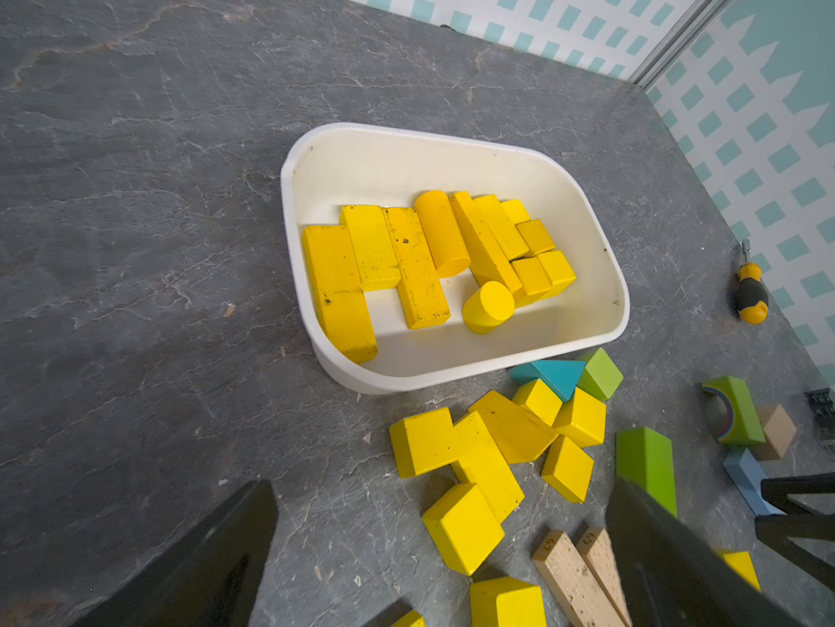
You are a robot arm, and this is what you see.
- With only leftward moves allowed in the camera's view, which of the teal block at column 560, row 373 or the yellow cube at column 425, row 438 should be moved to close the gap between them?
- the teal block
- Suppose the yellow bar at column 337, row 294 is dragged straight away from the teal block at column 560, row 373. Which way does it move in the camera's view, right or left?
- left
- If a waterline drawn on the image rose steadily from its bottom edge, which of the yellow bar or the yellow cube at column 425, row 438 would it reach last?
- the yellow bar
